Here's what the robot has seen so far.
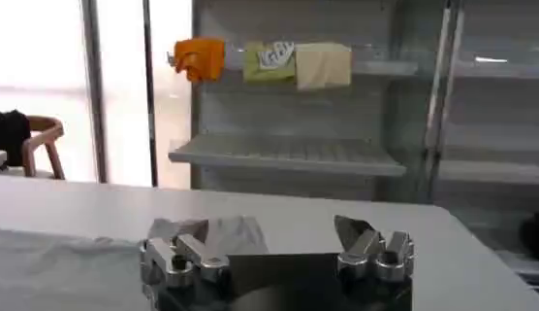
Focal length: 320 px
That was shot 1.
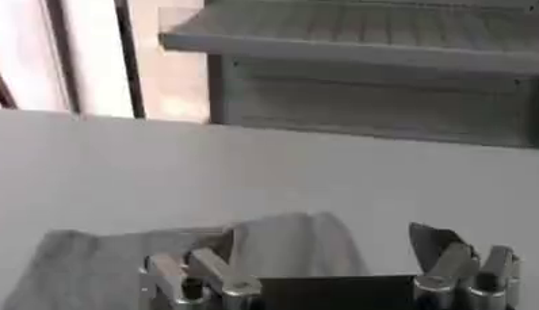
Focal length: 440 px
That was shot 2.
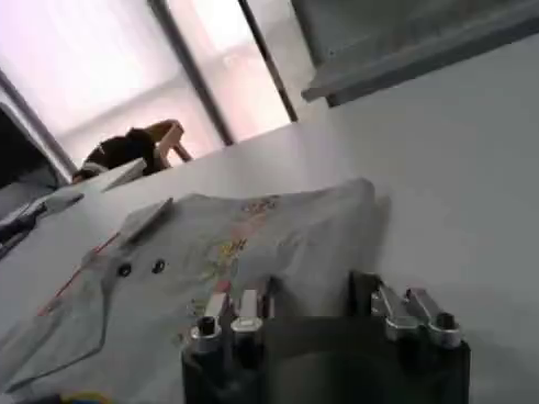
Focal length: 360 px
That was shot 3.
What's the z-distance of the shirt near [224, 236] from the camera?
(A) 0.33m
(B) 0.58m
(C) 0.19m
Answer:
(A) 0.33m
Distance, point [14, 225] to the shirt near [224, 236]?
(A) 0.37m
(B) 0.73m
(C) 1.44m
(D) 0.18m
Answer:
(B) 0.73m
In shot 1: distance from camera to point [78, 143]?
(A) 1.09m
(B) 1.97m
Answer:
(B) 1.97m
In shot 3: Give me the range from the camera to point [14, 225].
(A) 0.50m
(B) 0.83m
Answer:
(B) 0.83m
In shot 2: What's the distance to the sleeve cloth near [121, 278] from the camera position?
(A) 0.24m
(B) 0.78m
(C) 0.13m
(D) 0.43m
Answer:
(A) 0.24m
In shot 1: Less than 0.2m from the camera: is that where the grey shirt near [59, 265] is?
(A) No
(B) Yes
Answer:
(A) No
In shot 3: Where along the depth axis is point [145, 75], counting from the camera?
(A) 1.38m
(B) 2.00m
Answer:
(B) 2.00m
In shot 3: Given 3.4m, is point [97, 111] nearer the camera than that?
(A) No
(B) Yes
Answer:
(B) Yes
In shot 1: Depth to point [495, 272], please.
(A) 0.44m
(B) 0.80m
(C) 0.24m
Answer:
(A) 0.44m
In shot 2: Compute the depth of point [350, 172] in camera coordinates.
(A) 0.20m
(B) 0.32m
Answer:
(B) 0.32m
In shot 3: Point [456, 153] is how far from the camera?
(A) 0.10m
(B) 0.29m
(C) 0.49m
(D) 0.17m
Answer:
(B) 0.29m
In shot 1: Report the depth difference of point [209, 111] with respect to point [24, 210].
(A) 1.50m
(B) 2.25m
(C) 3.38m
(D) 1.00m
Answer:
(D) 1.00m
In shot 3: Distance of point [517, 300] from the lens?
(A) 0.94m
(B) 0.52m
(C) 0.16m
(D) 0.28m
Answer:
(C) 0.16m
